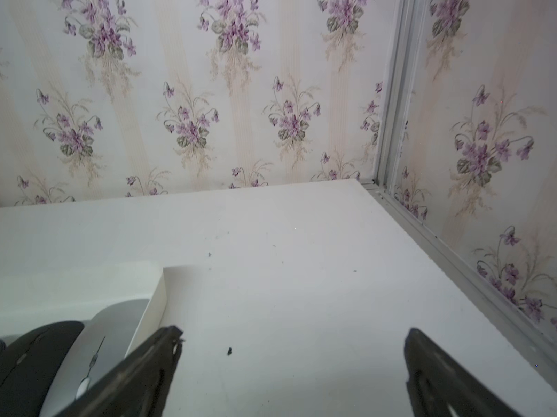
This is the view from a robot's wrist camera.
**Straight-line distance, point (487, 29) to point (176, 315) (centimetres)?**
52.1

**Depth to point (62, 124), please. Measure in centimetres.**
50.1

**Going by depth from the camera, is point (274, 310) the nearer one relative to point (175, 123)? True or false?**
true

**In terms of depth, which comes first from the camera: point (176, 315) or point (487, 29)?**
point (176, 315)

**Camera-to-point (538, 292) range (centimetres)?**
27.1

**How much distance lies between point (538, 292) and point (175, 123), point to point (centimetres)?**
63.8

